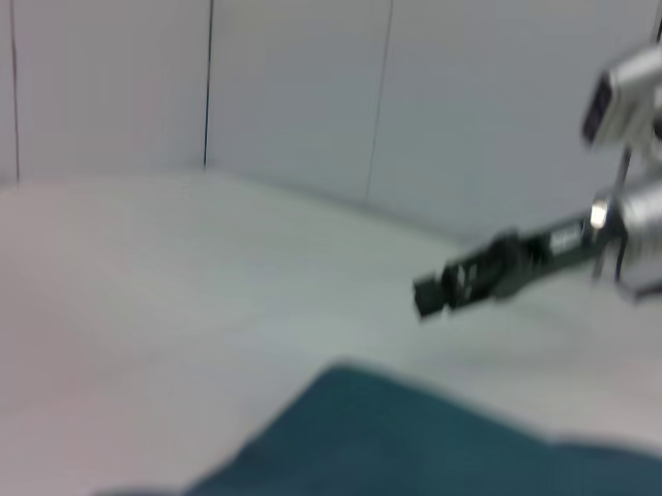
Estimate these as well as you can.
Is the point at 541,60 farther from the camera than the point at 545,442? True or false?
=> true
